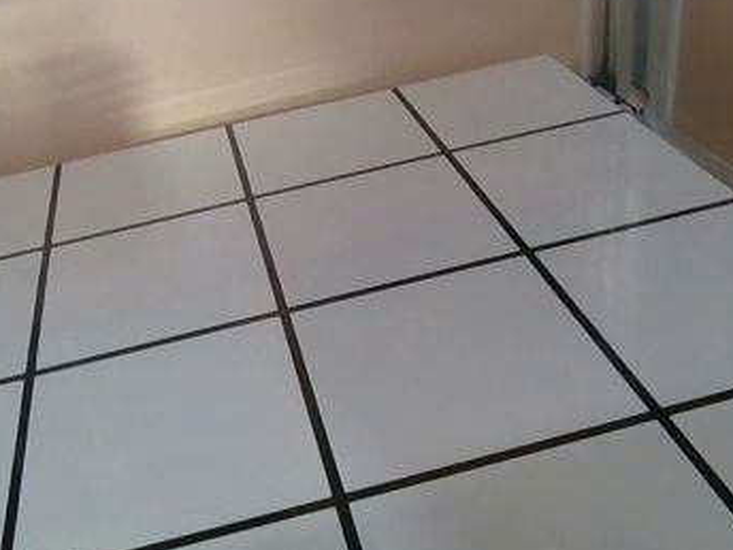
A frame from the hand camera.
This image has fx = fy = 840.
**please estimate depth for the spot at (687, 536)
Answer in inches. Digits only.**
8.7

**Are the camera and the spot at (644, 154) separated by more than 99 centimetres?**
Nope

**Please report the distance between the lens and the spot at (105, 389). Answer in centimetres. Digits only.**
30.0

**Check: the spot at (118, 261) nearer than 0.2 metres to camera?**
Nope

